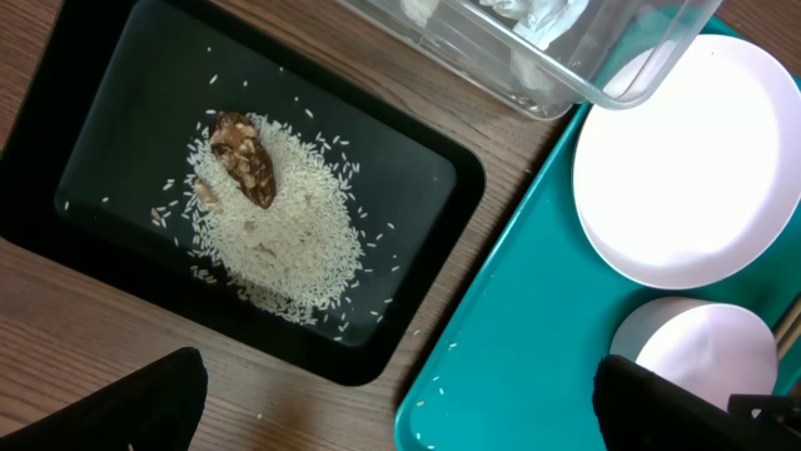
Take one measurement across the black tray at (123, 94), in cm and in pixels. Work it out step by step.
Physical span ≈ 28.4 cm
Edges: (31, 88), (441, 265)
Span in pixels = sqrt((441 - 31)^2 + (265 - 88)^2) = 447 px
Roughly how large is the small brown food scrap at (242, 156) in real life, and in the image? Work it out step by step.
Physical span ≈ 7.0 cm
Edges: (219, 112), (268, 206)
Span in pixels = sqrt((268 - 219)^2 + (206 - 112)^2) = 106 px
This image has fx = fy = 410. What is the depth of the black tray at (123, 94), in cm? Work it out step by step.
Depth = focal length * physical span / span in pixels = 410 * 28.4 / 447 = 26.0 cm
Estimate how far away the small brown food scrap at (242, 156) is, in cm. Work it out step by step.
Depth = focal length * physical span / span in pixels = 410 * 7.0 / 106 = 27.1 cm
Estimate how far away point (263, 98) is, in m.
0.278
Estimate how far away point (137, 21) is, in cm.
26.2
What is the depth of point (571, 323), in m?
0.338
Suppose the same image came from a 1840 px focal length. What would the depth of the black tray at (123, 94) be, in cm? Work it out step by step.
Depth = focal length * physical span / span in pixels = 1840 * 28.4 / 447 = 116.9 cm
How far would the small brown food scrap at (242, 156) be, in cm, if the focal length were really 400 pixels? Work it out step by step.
Depth = focal length * physical span / span in pixels = 400 * 7.0 / 106 = 26.4 cm
